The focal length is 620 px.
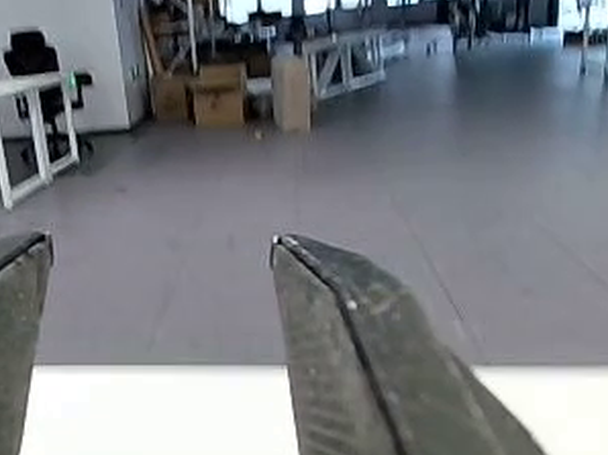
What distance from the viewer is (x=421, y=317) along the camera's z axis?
0.072m

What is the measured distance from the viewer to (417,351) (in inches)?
2.62

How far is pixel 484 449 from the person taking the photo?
0.201ft

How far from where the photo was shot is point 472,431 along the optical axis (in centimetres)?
6.2

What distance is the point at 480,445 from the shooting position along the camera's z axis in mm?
61

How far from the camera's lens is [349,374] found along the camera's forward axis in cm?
6.7

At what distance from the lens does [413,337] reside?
68 millimetres

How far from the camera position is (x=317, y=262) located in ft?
0.271
